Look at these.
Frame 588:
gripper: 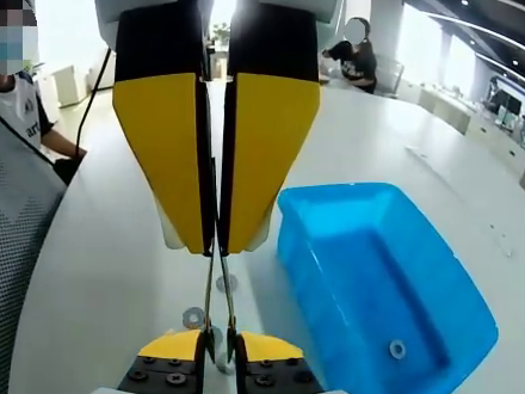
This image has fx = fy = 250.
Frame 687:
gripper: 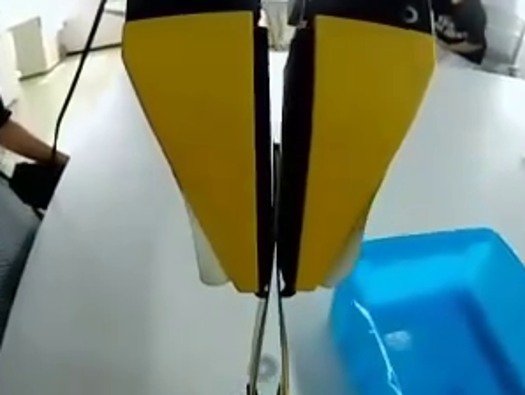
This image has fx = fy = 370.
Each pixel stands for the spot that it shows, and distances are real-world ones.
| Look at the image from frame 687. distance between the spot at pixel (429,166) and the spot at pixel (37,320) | 39.3 centimetres. |
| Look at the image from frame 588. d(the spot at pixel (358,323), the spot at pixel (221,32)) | 317.8 centimetres. |
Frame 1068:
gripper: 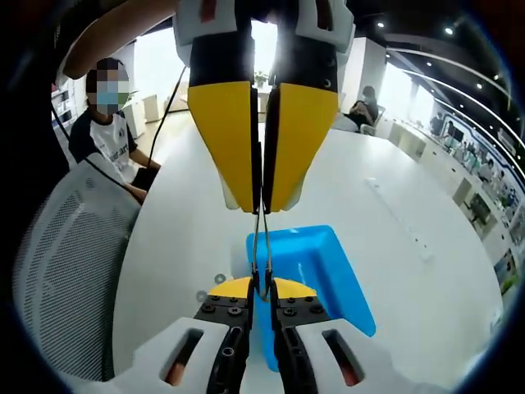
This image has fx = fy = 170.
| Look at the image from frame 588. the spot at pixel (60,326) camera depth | 11.5 centimetres. |
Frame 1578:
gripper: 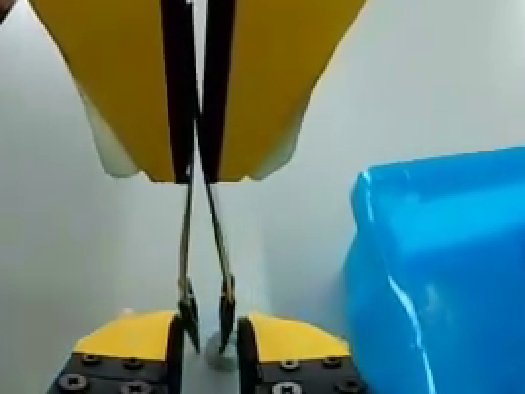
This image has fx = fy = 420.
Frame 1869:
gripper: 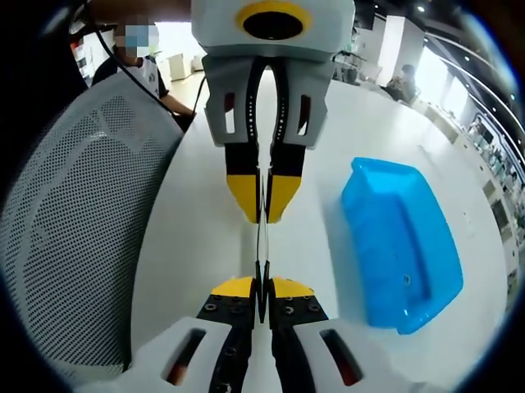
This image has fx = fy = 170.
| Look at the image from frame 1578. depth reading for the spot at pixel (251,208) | 17.8 centimetres. |
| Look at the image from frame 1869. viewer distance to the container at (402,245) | 15.1 centimetres. |
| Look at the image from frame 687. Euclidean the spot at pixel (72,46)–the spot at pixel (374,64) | 467.8 centimetres. |
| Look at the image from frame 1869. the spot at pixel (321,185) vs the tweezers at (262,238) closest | The tweezers at (262,238). |
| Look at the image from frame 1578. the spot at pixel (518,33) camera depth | 28.6 centimetres. |
